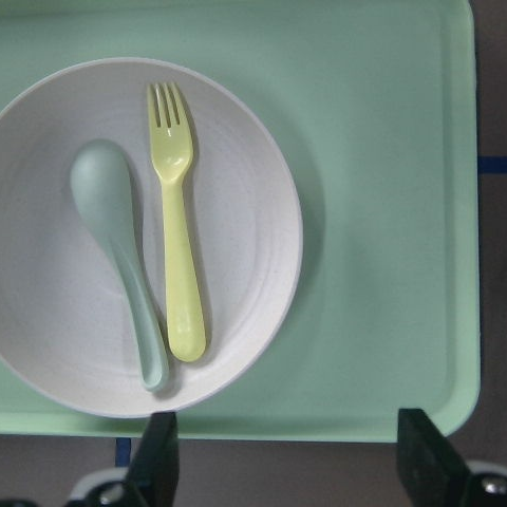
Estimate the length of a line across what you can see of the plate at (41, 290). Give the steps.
Actual size ≈ 19.8 cm
Edge pixels: (127, 58), (127, 416)
Size in the image = 416 − 58 = 358 px
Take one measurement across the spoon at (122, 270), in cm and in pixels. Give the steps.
Actual size ≈ 15.0 cm
Edge pixels: (90, 142), (153, 391)
Size in the image = √((153 − 90)² + (391 − 142)²) = 257 px
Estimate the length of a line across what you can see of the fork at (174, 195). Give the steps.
Actual size ≈ 15.8 cm
Edge pixels: (167, 84), (185, 360)
Size in the image = √((185 − 167)² + (360 − 84)²) = 277 px
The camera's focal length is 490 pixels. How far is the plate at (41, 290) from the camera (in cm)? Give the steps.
Depth = focal length × actual size / size in the image = 490 × 19.8 / 358 = 27.1 cm
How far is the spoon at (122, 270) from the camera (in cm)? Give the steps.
Depth = focal length × actual size / size in the image = 490 × 15.0 / 257 = 28.6 cm
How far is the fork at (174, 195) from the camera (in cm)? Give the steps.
Depth = focal length × actual size / size in the image = 490 × 15.8 / 277 = 27.9 cm
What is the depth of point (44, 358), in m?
0.291
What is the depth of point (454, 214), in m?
0.284
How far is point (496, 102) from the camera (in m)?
0.283
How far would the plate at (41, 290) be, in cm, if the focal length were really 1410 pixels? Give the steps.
Depth = focal length × actual size / size in the image = 1410 × 19.8 / 358 = 78.0 cm
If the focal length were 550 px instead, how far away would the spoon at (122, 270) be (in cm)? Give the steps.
Depth = focal length × actual size / size in the image = 550 × 15.0 / 257 = 32.1 cm
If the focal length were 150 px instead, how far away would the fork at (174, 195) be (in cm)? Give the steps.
Depth = focal length × actual size / size in the image = 150 × 15.8 / 277 = 8.6 cm
